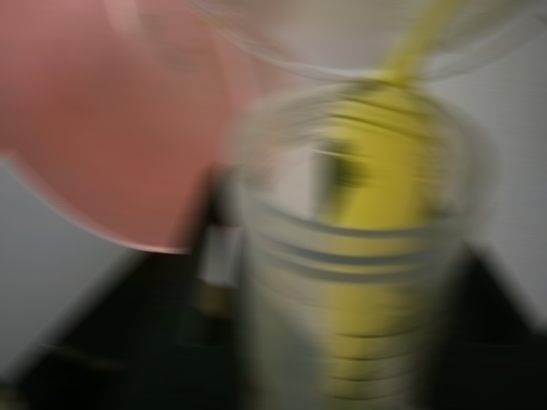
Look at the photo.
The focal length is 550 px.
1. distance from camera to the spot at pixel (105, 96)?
about 25.8 centimeters
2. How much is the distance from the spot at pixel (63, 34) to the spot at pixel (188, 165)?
about 8.2 centimeters
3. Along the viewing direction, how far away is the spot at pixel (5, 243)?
about 48.8 centimeters
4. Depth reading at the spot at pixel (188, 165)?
about 24.8 centimeters
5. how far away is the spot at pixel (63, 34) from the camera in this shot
about 24.5 centimeters
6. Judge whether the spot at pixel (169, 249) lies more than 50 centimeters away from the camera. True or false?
false
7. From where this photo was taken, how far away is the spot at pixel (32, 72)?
about 24.3 centimeters
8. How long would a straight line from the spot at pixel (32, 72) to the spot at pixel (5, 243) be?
about 29.3 centimeters
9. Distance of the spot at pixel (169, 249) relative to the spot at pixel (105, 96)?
about 8.8 centimeters
